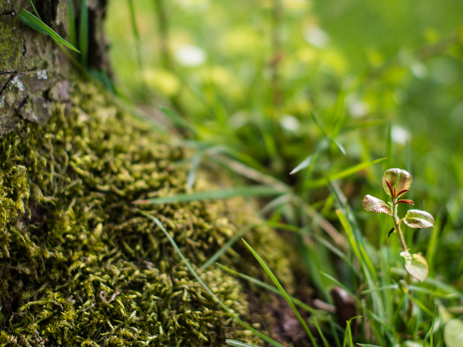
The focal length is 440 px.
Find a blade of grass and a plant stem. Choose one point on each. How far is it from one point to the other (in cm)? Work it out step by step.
Blade of grass: at (207, 288), depth: about 19.8 cm
Plant stem: at (398, 225), depth: about 18.6 cm
Difference in the image plane: about 8.6 cm
Depth difference = 19.8 - 18.6 = 1.2 cm
Distance = sqrt(difference in the image plane^2 + depth difference^2) = sqrt(8.6^2 + 1.2^2) = 8.7 cm
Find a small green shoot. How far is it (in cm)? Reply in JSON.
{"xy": [32, 17], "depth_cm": 18.2}
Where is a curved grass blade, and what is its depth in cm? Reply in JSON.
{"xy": [210, 194], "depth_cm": 22.2}
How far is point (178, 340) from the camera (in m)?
0.19
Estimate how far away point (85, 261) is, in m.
0.19
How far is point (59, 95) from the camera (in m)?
0.21
